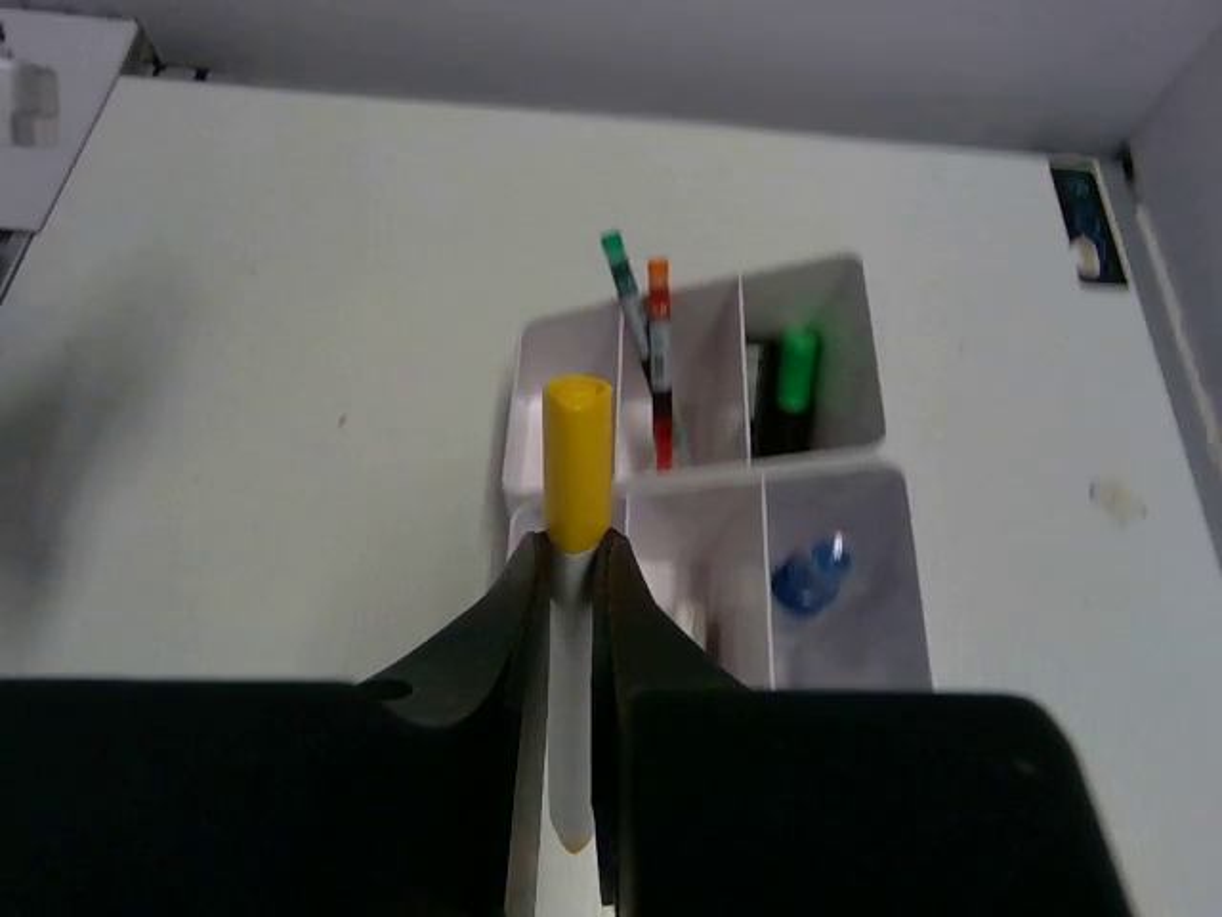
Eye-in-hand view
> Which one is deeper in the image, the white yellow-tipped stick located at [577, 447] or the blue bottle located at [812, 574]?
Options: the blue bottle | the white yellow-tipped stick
the blue bottle
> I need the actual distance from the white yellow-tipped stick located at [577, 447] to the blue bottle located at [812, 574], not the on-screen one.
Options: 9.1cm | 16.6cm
16.6cm
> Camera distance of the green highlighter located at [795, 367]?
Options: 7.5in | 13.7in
13.7in
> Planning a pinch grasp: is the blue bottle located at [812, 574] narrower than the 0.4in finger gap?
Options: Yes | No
No
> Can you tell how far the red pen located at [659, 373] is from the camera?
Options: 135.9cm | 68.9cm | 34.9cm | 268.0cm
34.9cm
